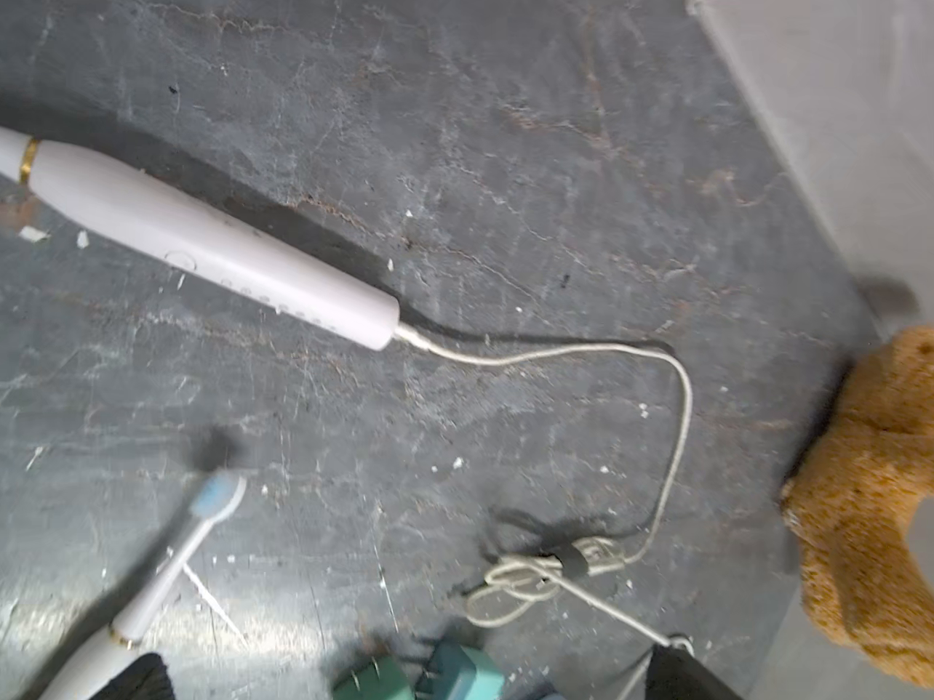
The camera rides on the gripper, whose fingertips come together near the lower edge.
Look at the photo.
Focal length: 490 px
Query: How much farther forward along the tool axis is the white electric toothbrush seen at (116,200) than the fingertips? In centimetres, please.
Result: 11.2 cm from the fingertips.
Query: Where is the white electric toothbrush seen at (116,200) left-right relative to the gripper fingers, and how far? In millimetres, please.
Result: It's 98 mm left.
